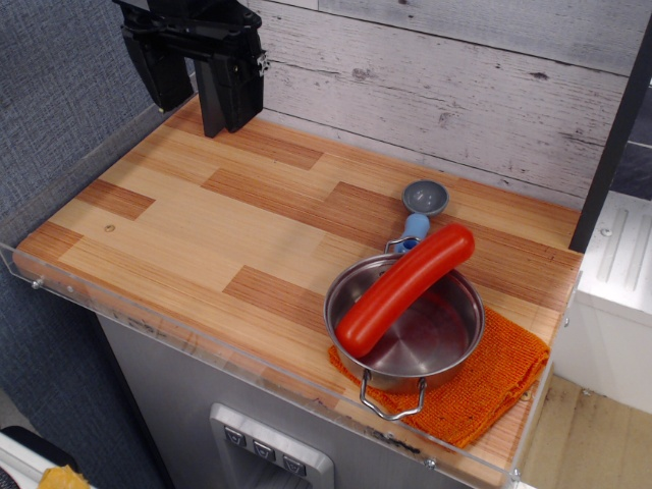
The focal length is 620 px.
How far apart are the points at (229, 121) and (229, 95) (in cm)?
2.1
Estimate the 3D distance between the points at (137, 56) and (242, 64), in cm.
7.3
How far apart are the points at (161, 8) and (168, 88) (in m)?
0.062
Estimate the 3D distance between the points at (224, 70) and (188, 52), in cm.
3.5
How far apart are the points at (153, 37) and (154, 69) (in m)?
0.019
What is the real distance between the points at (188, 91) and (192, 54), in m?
0.051
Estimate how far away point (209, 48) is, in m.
0.332
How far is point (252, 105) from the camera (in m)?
0.360
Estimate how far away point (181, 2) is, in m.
0.313
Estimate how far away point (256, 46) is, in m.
0.318
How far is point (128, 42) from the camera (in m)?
0.352
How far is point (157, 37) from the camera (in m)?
0.350
